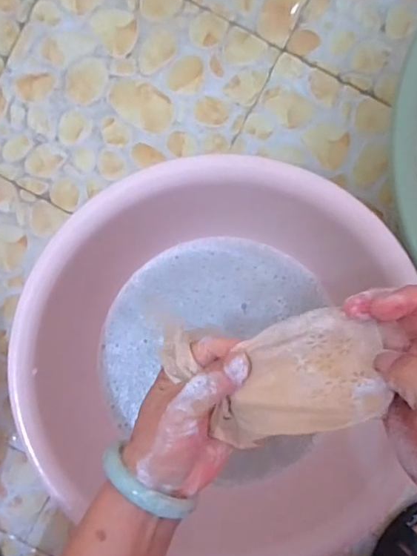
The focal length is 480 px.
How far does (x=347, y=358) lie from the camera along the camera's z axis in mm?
279

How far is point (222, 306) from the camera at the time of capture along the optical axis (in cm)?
57.3

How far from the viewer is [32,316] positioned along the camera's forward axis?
46.1 cm

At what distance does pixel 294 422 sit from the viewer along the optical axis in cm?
28.6

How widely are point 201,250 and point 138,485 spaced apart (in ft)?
1.080

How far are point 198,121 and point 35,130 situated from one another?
202 mm

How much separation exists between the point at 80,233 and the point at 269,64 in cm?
32.9

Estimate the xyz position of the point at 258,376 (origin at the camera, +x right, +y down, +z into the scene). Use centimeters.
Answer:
(3.1, 6.4, 28.9)

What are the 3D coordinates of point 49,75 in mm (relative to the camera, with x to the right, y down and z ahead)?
(-191, -234, 640)

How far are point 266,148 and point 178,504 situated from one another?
0.443 meters

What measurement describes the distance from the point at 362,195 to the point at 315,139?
0.289 ft

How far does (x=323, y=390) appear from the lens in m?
0.280

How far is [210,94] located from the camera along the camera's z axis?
2.057 ft

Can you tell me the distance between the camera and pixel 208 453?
0.323m

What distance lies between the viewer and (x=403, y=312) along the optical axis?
264 mm

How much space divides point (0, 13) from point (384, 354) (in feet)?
2.056

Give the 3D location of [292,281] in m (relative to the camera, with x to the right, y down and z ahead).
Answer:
(0.101, 0.012, 0.571)

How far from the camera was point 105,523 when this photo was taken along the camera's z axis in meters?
0.293
